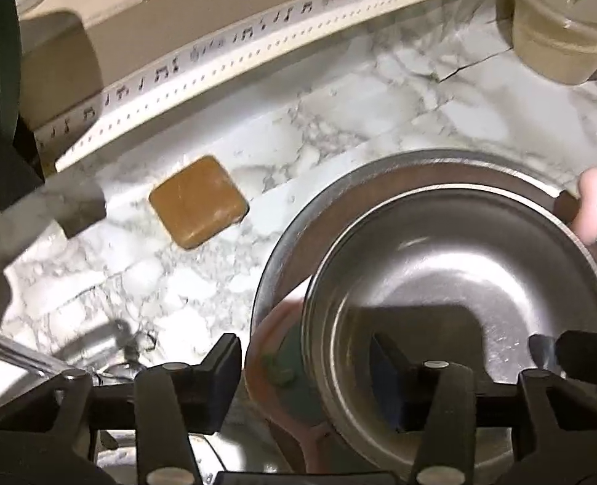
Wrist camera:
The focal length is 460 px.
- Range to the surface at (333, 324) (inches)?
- 6.5 inches
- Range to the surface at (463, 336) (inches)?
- 7.0 inches
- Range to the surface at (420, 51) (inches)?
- 13.4 inches
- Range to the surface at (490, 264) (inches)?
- 7.1 inches
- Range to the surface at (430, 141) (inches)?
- 11.9 inches
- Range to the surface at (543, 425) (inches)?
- 2.7 inches
